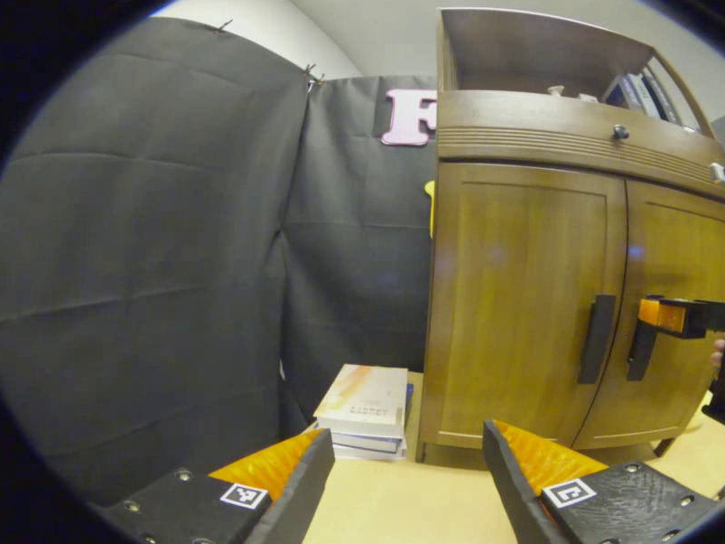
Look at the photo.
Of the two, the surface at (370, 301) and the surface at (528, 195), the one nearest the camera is the surface at (528, 195).
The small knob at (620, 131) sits 25.1 cm from the camera.
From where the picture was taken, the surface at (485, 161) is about 37.2 cm away.
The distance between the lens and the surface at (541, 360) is 35.4 cm.
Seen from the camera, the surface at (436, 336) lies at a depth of 41.3 cm.
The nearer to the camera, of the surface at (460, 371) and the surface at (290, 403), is the surface at (460, 371).
